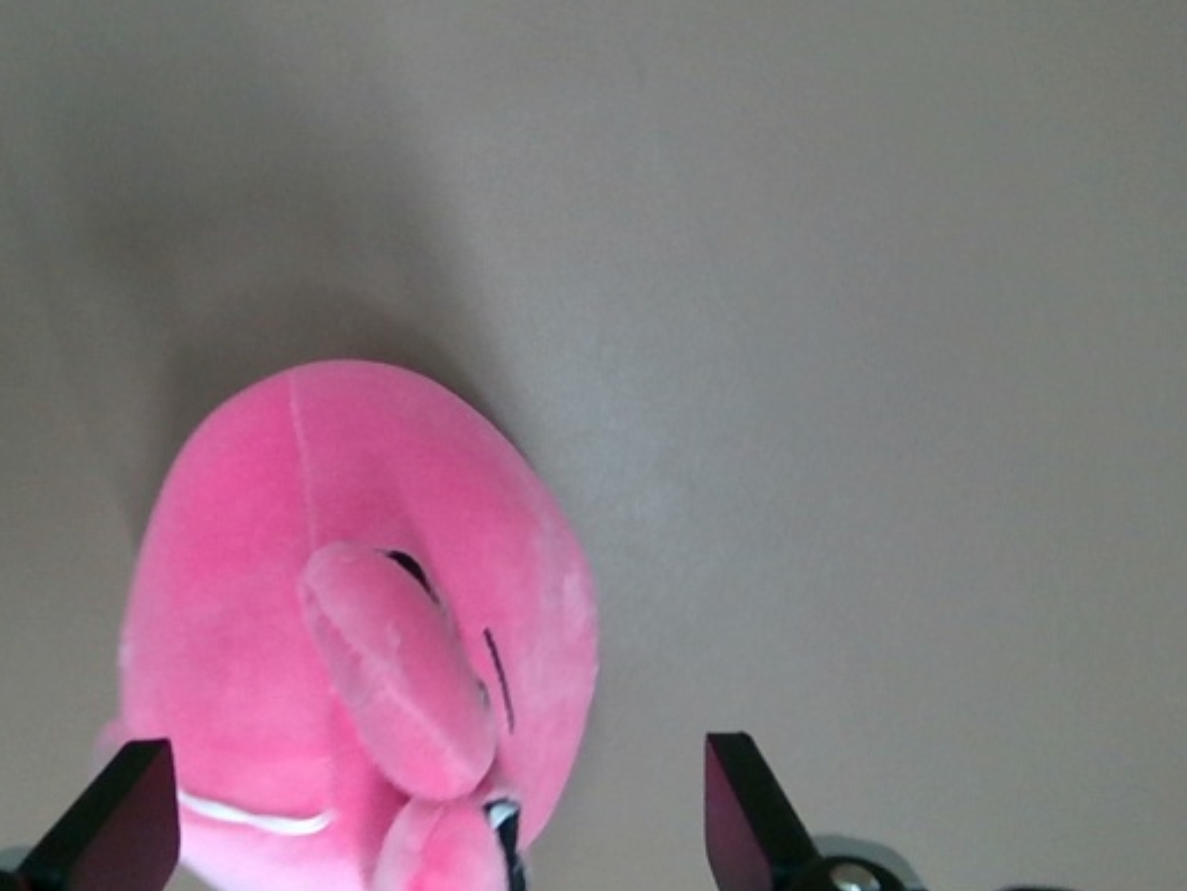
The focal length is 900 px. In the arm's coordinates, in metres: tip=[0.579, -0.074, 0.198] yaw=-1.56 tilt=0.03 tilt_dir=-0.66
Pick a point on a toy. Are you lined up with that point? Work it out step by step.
Toy: at (345, 630)
Where the gripper would land: (447, 672)
Error right in the picture ≈ -0.023 m
Error up in the picture ≈ 0.009 m
Picture right, in the arm's axes = (cos(yaw), sin(yaw)) = (cos(-1.56), sin(-1.56)) = (0.011, -1.000)
Picture up, in the arm's axes = (-sin(yaw), cos(yaw)) = (1.000, 0.011)
Move = error right · picture right + error up · picture up = -0.023 · (0.011, -1.000) + 0.009 · (1.000, 0.011) = (0.009, 0.023) m
Target = tip + move = (0.579, -0.074) + (0.009, 0.023) = (0.588, -0.051) m
Distance to move = √(0.009² + 0.023²) = 0.025 m
Lined up (within 0.02 m)? 0.025 ≥ 0.02, so no
